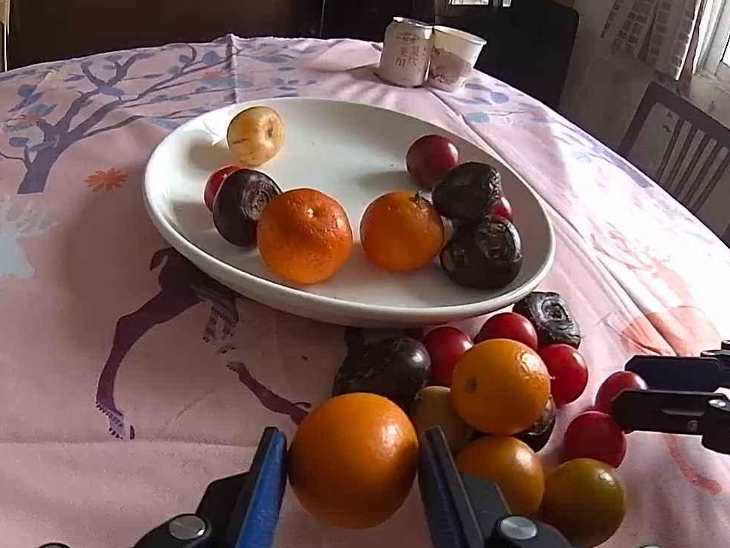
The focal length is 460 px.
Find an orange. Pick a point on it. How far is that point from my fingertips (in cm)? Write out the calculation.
Where the fingertips would meet: at (350, 448), depth: about 13.1 cm
Orange: at (354, 461), depth: about 11.5 cm
Ahead = object depth - fingertip depth = 11.5 - 13.1 = -1.6 cm
Right of the fingertips: about 0.1 cm
Down from the fingertips: about -0.1 cm
Straight-line distance = sqrt(ahead^2 + right^2 + down^2) = sqrt((-1.6)^2 + 0.1^2 + (-0.1)^2) = 1.6 cm
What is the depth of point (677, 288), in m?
0.319
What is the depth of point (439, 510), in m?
0.098
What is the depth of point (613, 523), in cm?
14.4
